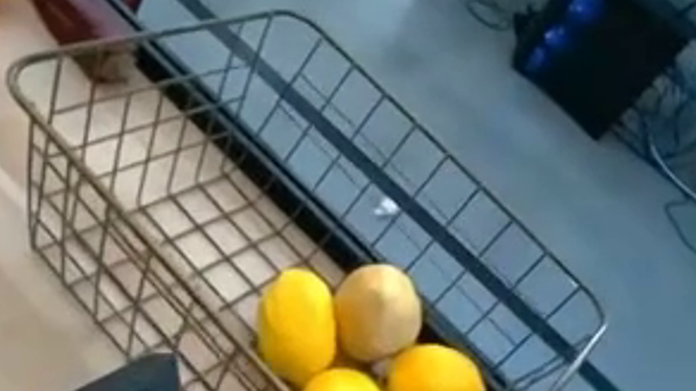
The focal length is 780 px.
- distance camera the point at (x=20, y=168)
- Looks like 48.8 centimetres.
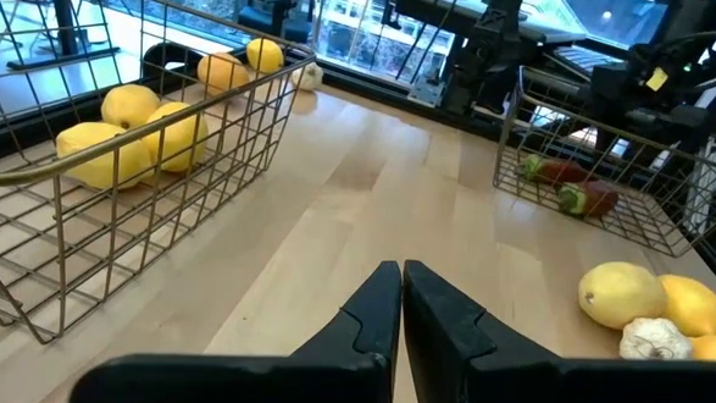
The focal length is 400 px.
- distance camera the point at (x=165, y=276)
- Looks like 26.8 centimetres.
